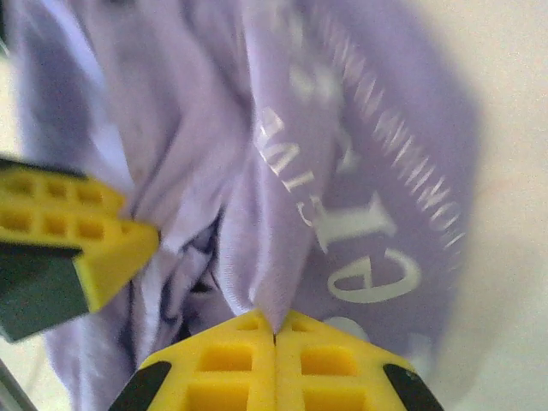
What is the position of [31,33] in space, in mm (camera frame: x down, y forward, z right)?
(-80, 154, -112)

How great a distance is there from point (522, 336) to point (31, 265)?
0.569ft

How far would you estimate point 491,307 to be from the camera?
0.421ft

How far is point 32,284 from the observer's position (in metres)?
0.114

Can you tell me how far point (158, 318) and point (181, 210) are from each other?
0.170ft

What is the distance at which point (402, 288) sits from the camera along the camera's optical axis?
0.142 m

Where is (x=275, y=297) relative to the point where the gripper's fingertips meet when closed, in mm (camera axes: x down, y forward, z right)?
(-10, -8, -1)

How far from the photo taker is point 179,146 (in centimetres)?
13.9

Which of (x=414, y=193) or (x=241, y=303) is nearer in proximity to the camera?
(x=241, y=303)

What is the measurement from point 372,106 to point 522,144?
0.196 feet

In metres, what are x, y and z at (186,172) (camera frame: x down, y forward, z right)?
(-0.014, 0.140, -0.036)

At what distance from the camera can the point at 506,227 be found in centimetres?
13.0

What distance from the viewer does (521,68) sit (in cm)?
13.5

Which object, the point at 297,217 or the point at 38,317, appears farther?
the point at 38,317

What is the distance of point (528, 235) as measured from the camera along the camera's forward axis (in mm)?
126

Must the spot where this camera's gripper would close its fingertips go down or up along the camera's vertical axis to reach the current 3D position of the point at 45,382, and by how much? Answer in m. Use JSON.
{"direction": "down", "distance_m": 0.119}

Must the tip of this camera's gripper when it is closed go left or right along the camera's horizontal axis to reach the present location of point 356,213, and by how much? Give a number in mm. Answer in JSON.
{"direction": "right", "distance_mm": 35}

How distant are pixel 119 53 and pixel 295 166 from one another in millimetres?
103

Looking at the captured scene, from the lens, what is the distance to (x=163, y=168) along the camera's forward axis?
0.141 meters

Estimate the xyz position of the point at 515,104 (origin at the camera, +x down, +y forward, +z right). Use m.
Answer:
(-0.040, 0.134, 0.098)

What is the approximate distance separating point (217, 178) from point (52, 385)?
27.4 centimetres

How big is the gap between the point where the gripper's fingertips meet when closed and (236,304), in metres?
0.016

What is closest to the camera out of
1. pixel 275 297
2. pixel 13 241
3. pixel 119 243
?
pixel 275 297

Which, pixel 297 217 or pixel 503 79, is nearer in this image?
pixel 297 217

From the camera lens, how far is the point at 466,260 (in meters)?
0.135

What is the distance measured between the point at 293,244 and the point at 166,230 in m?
0.069

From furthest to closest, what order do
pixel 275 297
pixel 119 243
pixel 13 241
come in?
pixel 119 243
pixel 13 241
pixel 275 297
